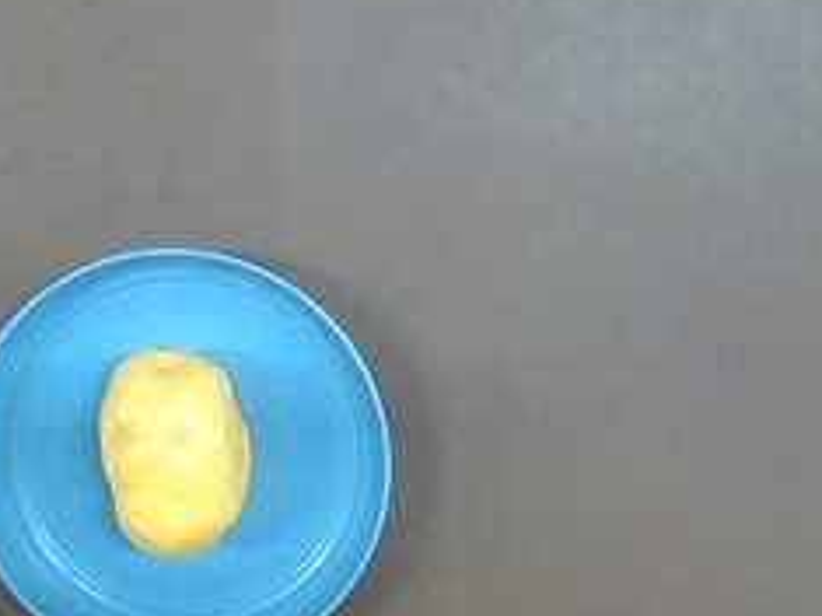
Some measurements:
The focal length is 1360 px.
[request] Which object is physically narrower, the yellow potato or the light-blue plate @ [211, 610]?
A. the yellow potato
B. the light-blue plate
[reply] A
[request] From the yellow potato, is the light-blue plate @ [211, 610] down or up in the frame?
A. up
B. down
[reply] B
